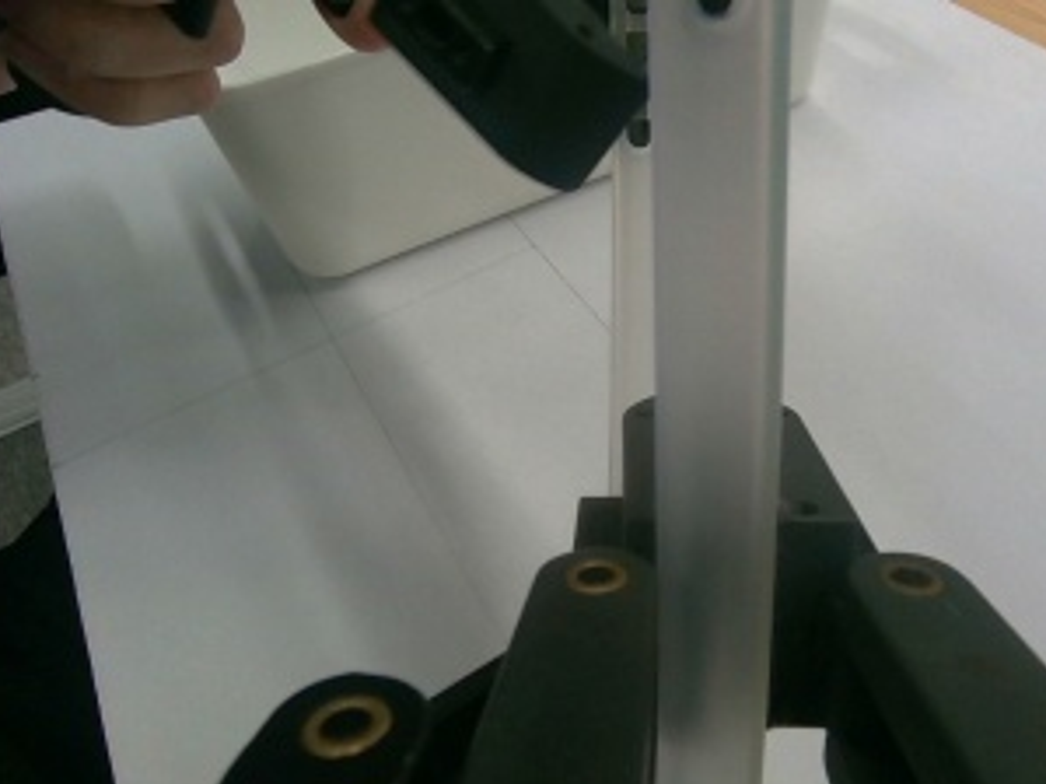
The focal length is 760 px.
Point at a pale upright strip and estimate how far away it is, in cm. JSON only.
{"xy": [718, 351], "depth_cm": 6.9}
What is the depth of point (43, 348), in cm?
30.6
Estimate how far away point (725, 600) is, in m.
0.08
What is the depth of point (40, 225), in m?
0.35
